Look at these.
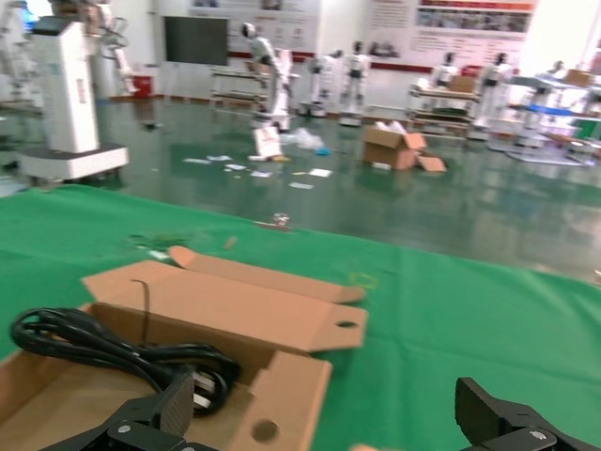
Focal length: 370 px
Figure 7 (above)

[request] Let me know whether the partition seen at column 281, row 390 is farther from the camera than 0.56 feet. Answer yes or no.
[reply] Yes
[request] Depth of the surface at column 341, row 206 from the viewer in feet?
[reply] 9.8 feet
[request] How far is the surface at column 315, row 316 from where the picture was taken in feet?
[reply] 1.5 feet
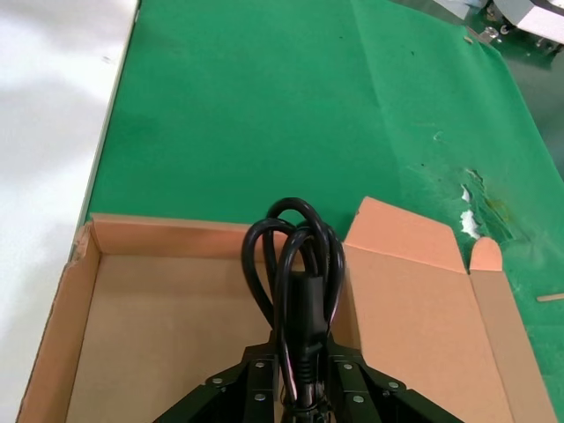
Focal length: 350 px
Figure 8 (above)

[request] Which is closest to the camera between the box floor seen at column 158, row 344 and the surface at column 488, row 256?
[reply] The box floor seen at column 158, row 344
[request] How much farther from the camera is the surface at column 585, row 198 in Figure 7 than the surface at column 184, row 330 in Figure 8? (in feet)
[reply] 11.3 feet
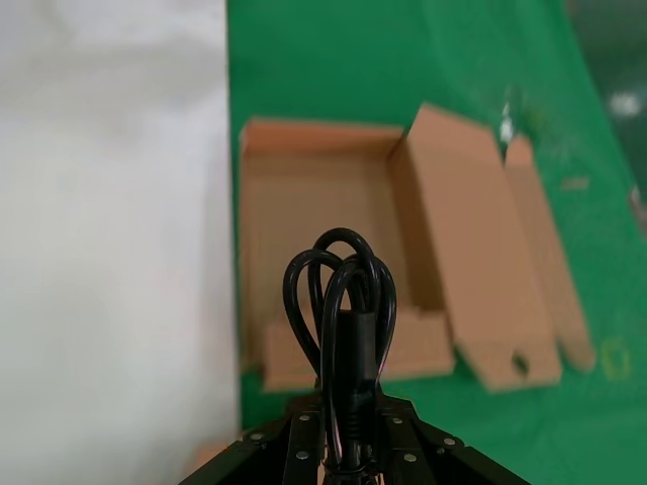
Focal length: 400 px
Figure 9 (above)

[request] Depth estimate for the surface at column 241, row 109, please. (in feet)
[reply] 1.5 feet
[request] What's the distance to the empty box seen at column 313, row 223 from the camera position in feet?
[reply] 1.4 feet
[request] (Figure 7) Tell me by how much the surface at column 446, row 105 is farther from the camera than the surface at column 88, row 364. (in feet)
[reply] 16.3 feet
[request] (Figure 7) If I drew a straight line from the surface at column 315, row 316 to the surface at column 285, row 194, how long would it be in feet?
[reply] 8.9 feet
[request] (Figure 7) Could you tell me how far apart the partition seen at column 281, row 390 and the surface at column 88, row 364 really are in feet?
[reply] 0.6 feet
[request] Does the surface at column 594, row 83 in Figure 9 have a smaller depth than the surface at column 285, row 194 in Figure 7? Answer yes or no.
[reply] Yes
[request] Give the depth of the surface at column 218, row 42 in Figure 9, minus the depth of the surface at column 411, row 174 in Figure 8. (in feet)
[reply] 0.3 feet
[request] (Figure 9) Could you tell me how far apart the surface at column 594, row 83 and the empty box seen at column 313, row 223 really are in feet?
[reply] 1.9 feet
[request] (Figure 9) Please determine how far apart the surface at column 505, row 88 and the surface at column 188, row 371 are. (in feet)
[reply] 1.9 feet
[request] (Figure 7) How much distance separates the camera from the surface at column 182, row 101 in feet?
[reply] 19.8 feet
